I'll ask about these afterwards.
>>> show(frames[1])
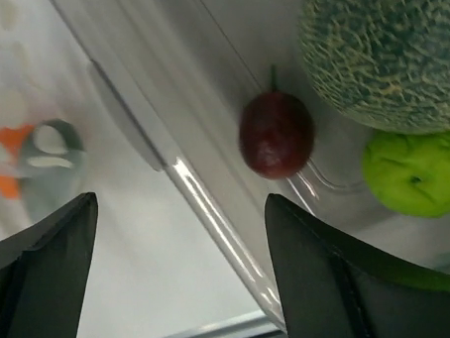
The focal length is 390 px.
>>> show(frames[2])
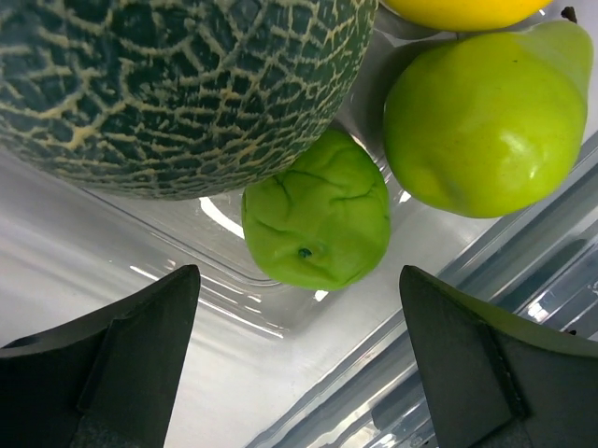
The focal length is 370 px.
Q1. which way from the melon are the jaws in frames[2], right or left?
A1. Right

